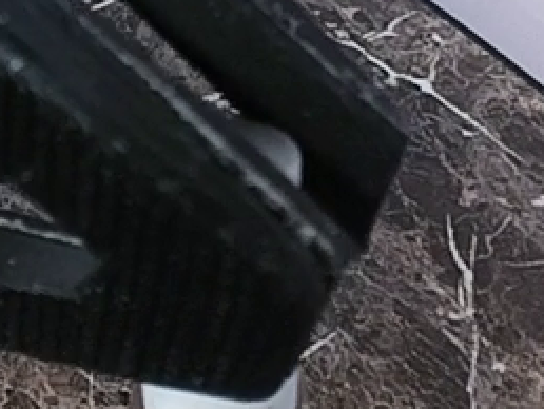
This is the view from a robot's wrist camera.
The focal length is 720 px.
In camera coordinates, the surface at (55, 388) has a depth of 14.6in.
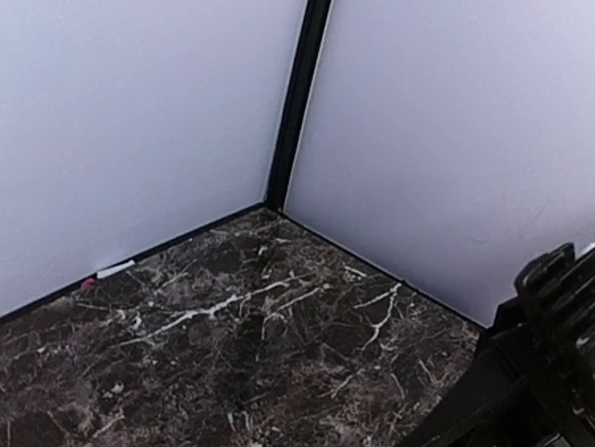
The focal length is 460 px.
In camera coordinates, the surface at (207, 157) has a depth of 28.8in.
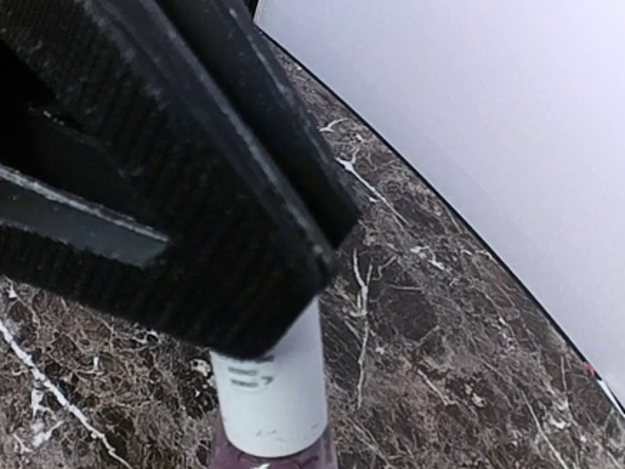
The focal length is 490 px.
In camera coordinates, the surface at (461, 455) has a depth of 15.2in.
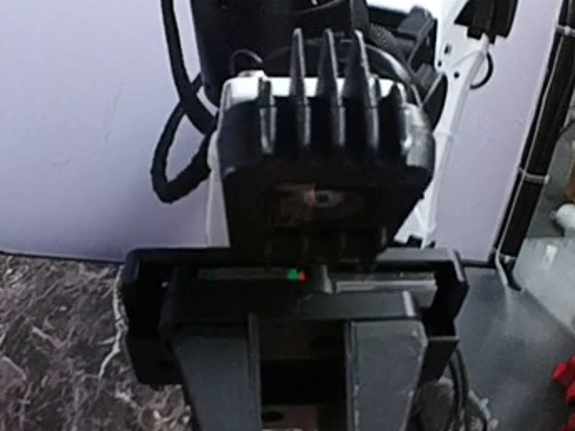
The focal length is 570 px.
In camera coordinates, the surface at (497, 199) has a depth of 30.3in.
